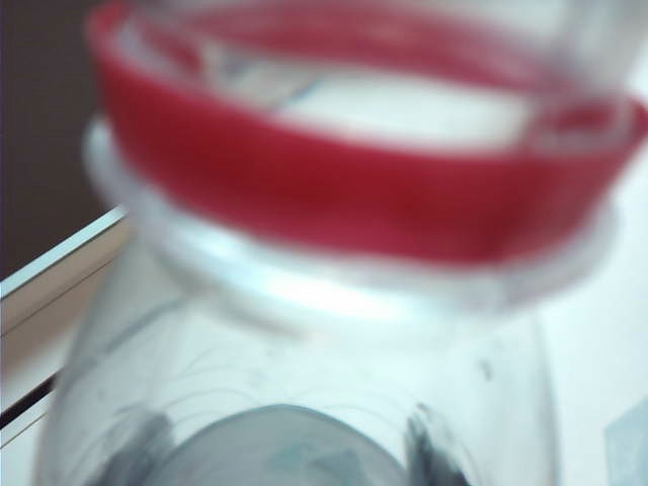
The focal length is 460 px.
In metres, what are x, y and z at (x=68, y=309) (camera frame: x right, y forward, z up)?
(-0.229, 0.401, -0.056)

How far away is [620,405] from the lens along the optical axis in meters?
0.25

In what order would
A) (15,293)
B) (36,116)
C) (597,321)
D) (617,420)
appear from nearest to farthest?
1. (617,420)
2. (597,321)
3. (36,116)
4. (15,293)

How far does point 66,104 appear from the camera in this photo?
0.37 m

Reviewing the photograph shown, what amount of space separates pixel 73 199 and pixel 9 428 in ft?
0.63

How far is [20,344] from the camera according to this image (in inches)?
15.06

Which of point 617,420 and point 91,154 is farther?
point 91,154

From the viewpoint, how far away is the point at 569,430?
0.812ft

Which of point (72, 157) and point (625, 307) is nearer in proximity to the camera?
point (625, 307)

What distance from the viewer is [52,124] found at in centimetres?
37.0

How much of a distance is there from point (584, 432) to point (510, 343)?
6.3 cm

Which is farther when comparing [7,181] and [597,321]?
[7,181]

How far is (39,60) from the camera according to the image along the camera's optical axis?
34.2 centimetres

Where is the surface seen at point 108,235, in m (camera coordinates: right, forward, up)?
(-0.224, 0.462, 0.009)

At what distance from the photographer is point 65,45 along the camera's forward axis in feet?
1.15

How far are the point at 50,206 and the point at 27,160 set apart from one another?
46 mm

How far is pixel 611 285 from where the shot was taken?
0.994 ft

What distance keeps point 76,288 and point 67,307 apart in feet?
0.07

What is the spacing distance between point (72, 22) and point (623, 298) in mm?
433

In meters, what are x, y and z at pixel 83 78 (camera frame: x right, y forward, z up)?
(-0.199, 0.370, 0.133)

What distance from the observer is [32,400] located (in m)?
0.34

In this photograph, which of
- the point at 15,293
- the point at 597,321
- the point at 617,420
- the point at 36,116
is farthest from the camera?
the point at 15,293

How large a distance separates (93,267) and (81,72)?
0.17 metres
